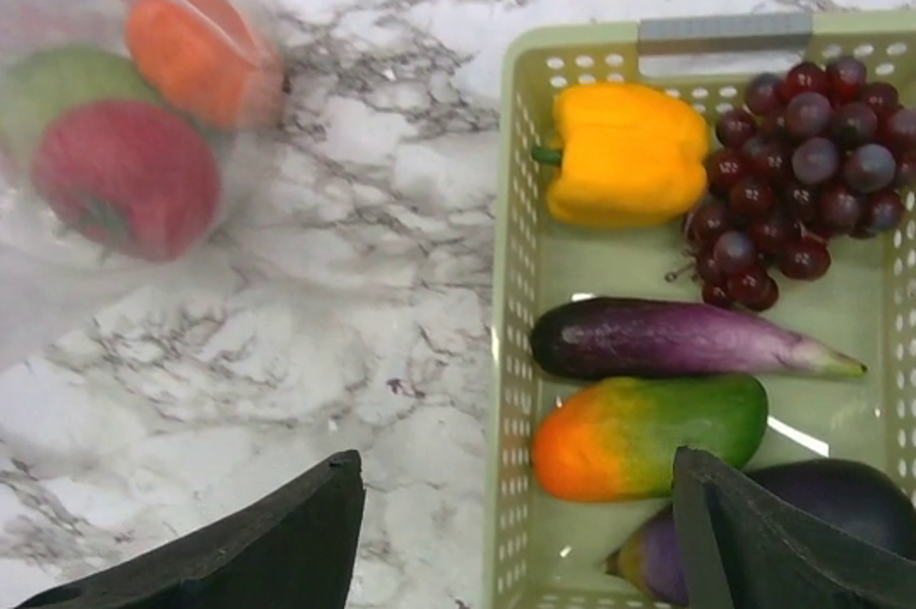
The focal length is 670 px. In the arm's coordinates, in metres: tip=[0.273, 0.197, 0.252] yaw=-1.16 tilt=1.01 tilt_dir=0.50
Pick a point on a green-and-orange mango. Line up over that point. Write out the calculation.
Green-and-orange mango: pixel (603, 450)
Going straight down, the gripper lands at: (587, 468)
Offset right in the picture ≈ 0.008 m
Offset up in the picture ≈ 0.009 m
Picture right, in the arm's axes = (cos(yaw), sin(yaw)) = (cos(-1.16), sin(-1.16)) = (0.399, -0.917)
Picture up, in the arm's axes = (-sin(yaw), cos(yaw)) = (0.917, 0.399)
Move = offset right * picture right + offset up * picture up = 0.008 * (0.399, -0.917) + 0.009 * (0.917, 0.399) = (0.011, -0.004) m
Goal = tip + move = (0.273, 0.197) + (0.011, -0.004) = (0.284, 0.193) m
Length of the move = sqrt(0.011^2 + (-0.004)^2) = 0.012 m
Lined up before moving (within 0.02 m)? 0.012 < 0.02, so yes
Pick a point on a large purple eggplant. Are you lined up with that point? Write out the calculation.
Large purple eggplant: pixel (593, 339)
Going straight down, the gripper lands at: (587, 468)
Offset right in the picture ≈ 0.004 m
Offset up in the picture ≈ 0.066 m
Picture right, in the arm's axes = (cos(yaw), sin(yaw)) = (cos(-1.16), sin(-1.16)) = (0.399, -0.917)
Picture up, in the arm's axes = (-sin(yaw), cos(yaw)) = (0.917, 0.399)
Move = offset right * picture right + offset up * picture up = 0.004 * (0.399, -0.917) + 0.066 * (0.917, 0.399) = (0.062, 0.023) m
Goal = tip + move = (0.273, 0.197) + (0.062, 0.023) = (0.335, 0.220) m
Length of the move = sqrt(0.062^2 + 0.023^2) = 0.066 m
Lined up (within 0.02 m)? 0.066 >= 0.02, so no
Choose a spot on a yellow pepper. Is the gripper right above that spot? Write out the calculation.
Yellow pepper: pixel (634, 147)
Going straight down, the gripper lands at: (587, 468)
Offset right in the picture ≈ 0.028 m
Offset up in the picture ≈ 0.155 m
Picture right, in the arm's axes = (cos(yaw), sin(yaw)) = (cos(-1.16), sin(-1.16)) = (0.399, -0.917)
Picture up, in the arm's axes = (-sin(yaw), cos(yaw)) = (0.917, 0.399)
Move = offset right * picture right + offset up * picture up = 0.028 * (0.399, -0.917) + 0.155 * (0.917, 0.399) = (0.153, 0.036) m
Goal = tip + move = (0.273, 0.197) + (0.153, 0.036) = (0.426, 0.233) m
Length of the move = sqrt(0.153^2 + 0.036^2) = 0.157 m
Lined up (within 0.02 m)? 0.157 >= 0.02, so no
